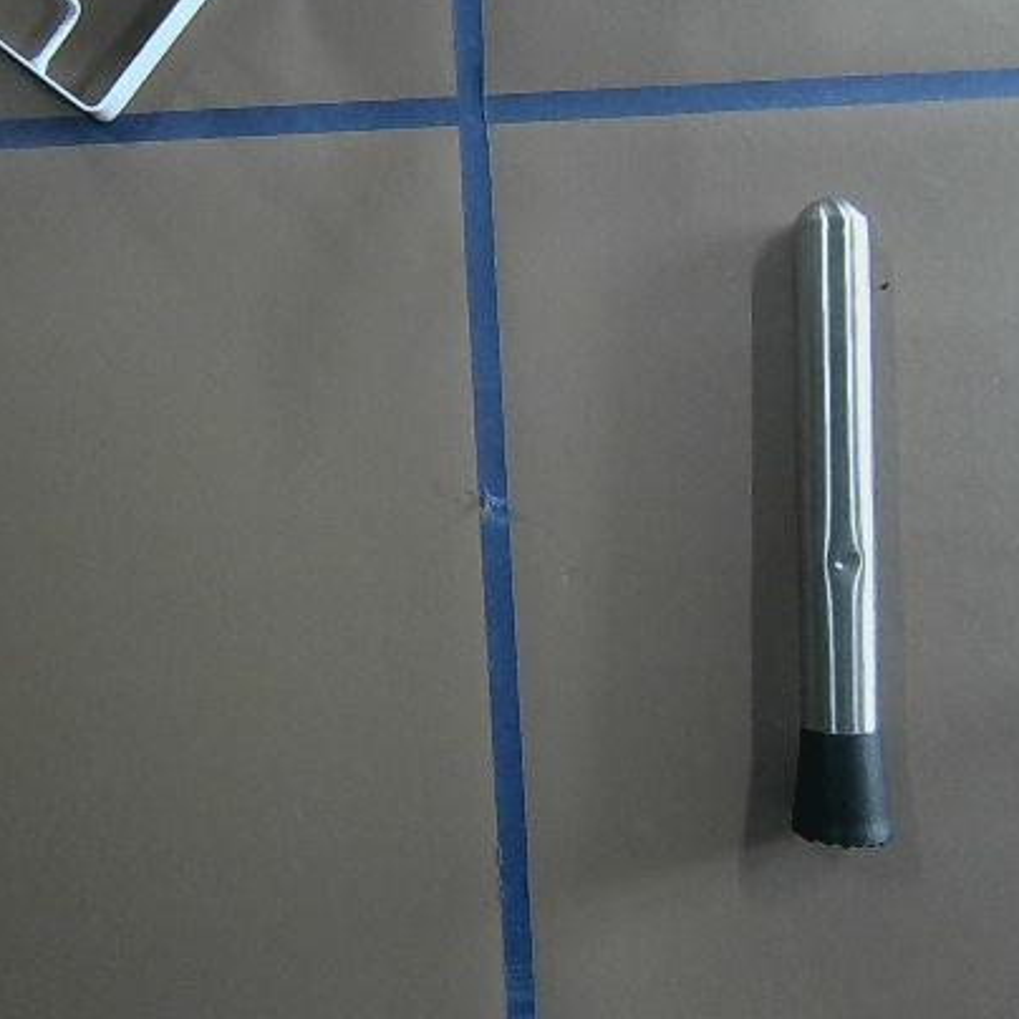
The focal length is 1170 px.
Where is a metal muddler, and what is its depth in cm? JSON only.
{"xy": [841, 798], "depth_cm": 37.6}
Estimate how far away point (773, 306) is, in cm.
39.8
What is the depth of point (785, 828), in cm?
39.7
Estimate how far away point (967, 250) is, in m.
0.399
